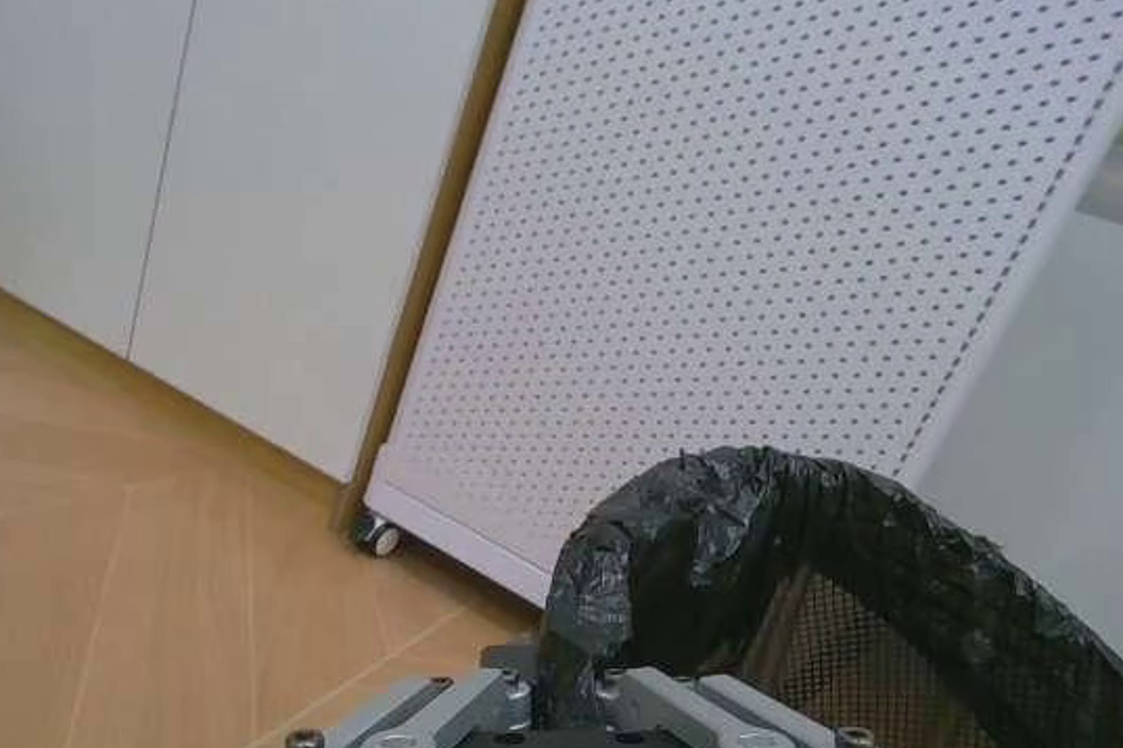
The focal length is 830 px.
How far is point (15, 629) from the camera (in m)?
0.716
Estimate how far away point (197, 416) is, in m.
1.178
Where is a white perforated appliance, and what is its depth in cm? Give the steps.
Pixel: (772, 187)
Edge pixels: (478, 158), (1001, 329)
Span in the image = sqrt((1001 - 478)**2 + (329 - 158)**2) = 550 px
Actual span ~ 54.0 cm
Distance = focal length * actual span / span in the image = 830 * 54.0 / 550 = 81.5 cm
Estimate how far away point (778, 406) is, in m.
0.799
